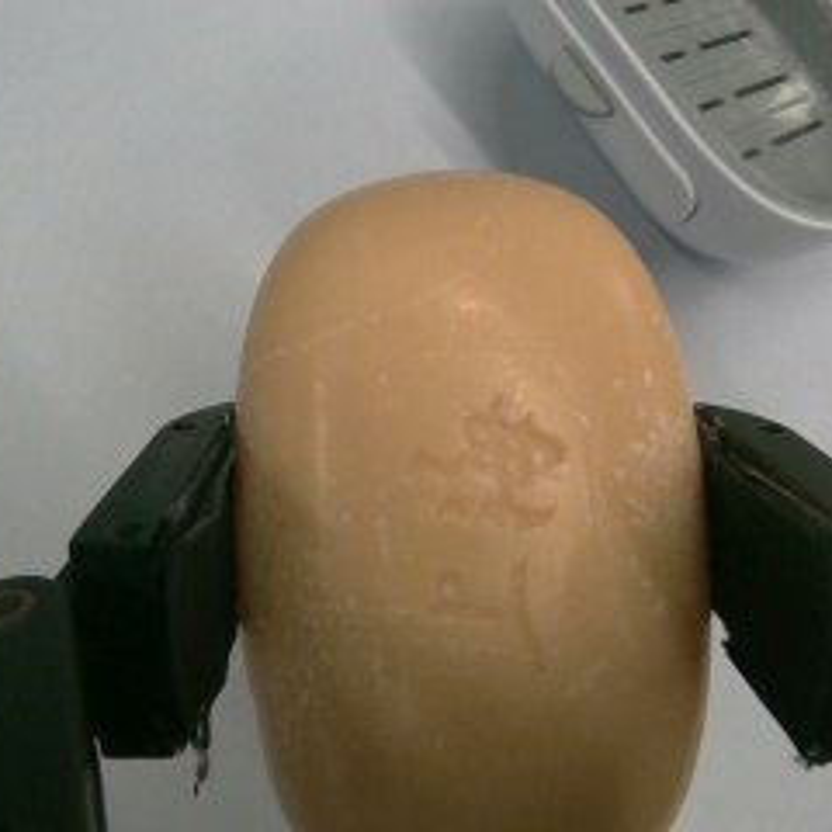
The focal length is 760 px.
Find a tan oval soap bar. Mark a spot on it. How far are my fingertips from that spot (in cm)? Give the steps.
Where the fingertips would meet: at (464, 459), depth: about 11.2 cm
Tan oval soap bar: at (473, 546), depth: about 7.1 cm
Forward = object depth - fingertip depth = 7.1 - 11.2 = -4.1 cm
Right of the fingertips: about -0.2 cm
Down from the fingertips: about 0.6 cm
Distance = sqrt(forward^2 + right^2 + down^2) = sqrt((-4.1)^2 + (-0.2)^2 + 0.6^2) = 4.1 cm
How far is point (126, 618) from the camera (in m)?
0.068
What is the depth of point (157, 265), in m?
0.202
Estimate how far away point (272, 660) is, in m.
0.079
